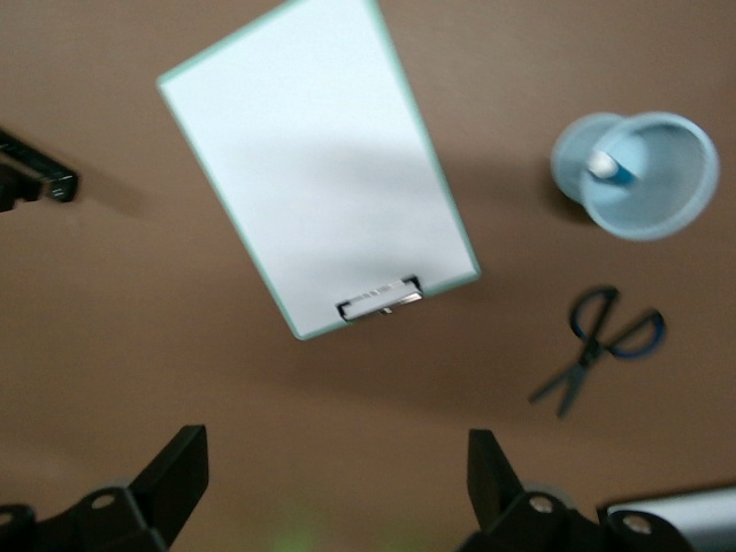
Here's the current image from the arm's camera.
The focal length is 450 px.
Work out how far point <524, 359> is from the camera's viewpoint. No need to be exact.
The depth is 49 cm.
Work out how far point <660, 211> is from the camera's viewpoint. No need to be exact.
The depth is 36 cm.
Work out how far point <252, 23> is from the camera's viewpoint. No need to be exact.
The depth is 41 cm.
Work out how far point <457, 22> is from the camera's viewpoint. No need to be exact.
The depth is 39 cm.
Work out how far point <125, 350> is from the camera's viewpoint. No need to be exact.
The depth is 56 cm.
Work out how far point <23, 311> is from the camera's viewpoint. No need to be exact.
The depth is 56 cm.
